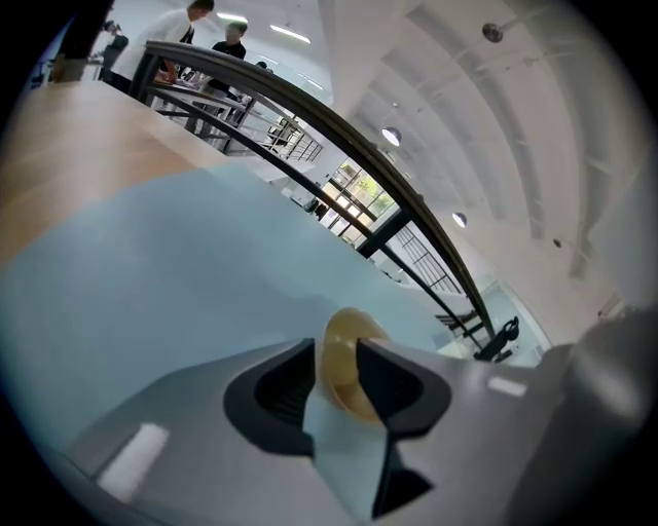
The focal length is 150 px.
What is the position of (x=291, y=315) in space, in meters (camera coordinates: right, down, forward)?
(-0.057, 0.073, 0.201)

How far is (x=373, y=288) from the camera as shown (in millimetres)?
411

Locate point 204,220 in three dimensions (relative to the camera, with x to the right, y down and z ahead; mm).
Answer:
(-196, -64, 192)

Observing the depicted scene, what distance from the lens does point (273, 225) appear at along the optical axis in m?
0.30

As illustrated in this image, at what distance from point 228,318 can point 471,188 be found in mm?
6757

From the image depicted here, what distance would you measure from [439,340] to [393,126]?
7.14m

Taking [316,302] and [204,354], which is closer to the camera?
[204,354]

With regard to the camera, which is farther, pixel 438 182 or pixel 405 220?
pixel 438 182

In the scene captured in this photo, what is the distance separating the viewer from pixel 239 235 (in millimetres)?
224

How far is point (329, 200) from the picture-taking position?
1.883 feet

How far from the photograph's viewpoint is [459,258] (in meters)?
0.66

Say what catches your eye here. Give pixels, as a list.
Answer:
- bowl (343, 354)

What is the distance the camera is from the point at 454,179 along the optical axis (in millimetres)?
4418

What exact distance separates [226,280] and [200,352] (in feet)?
0.29

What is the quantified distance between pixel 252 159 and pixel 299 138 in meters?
1.90

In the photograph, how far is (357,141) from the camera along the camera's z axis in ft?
1.40

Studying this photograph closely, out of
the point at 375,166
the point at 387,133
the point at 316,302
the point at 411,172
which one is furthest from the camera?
the point at 411,172

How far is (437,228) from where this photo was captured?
0.58 meters
